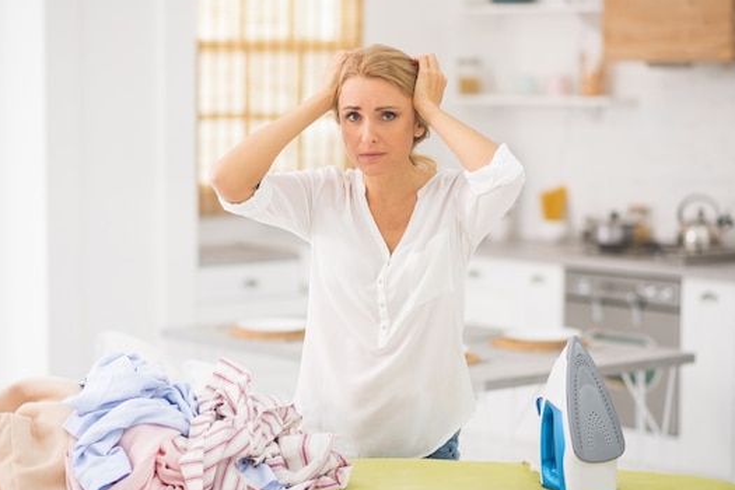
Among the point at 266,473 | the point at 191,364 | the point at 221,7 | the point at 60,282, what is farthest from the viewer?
the point at 221,7

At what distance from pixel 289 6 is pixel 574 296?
2.11 meters

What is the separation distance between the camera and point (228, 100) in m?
6.84

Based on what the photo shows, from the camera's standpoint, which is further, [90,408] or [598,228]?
[598,228]

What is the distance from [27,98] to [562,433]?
3479mm

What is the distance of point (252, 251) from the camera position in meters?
6.58

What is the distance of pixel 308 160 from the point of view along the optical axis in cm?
710

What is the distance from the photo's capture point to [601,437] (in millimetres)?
2562

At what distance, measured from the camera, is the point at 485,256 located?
625 centimetres

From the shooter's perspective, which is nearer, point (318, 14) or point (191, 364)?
point (191, 364)

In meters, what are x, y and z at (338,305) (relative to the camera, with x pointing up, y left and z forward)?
(-0.11, 0.05, 2.65)

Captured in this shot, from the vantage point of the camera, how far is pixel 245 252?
652cm

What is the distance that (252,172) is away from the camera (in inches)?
105

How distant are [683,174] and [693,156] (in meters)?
0.10

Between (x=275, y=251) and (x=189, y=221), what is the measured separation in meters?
0.76

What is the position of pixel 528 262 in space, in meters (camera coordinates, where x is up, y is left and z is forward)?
(-0.07, -0.69, 6.08)

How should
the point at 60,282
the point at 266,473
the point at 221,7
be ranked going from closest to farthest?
1. the point at 266,473
2. the point at 60,282
3. the point at 221,7

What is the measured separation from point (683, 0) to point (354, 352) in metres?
3.62

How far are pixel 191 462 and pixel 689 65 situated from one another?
4311mm

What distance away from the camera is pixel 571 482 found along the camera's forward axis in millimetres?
2539

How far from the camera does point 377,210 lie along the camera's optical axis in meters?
2.72

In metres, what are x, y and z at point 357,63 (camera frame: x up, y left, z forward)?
(0.34, 0.02, 2.69)

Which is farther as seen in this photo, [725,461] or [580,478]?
[725,461]
